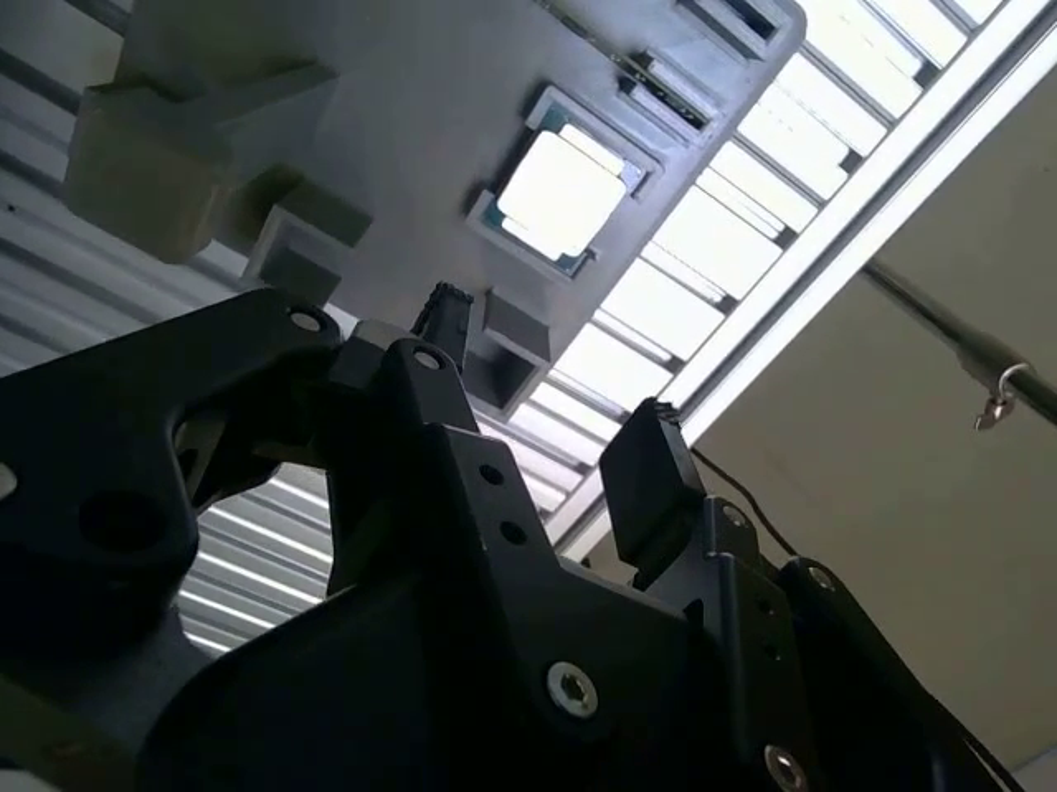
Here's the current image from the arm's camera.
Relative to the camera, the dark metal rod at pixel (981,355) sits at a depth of 454 mm.
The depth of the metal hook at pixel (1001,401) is 446 mm.
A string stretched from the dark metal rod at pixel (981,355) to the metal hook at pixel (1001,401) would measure 34 mm.
